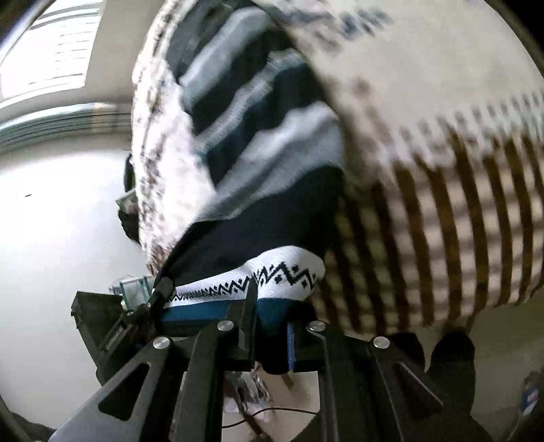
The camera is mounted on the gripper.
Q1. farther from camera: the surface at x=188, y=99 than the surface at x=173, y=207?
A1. no

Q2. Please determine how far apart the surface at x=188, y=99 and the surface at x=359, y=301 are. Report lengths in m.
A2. about 0.441 m

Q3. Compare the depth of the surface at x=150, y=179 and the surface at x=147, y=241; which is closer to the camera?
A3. the surface at x=150, y=179

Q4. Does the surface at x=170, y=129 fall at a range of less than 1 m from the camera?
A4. yes

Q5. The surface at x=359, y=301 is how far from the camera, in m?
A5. about 0.224 m

